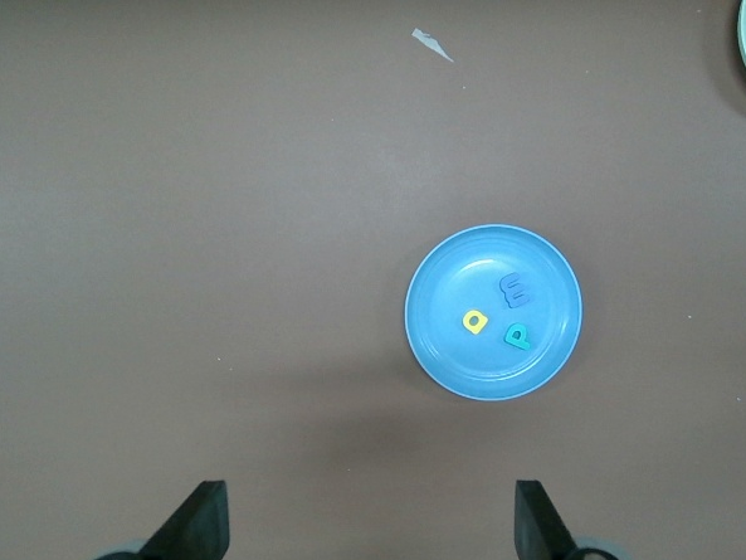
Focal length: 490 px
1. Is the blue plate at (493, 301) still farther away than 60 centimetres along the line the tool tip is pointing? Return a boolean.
False
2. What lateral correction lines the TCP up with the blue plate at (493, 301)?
Should be 112 millimetres right.
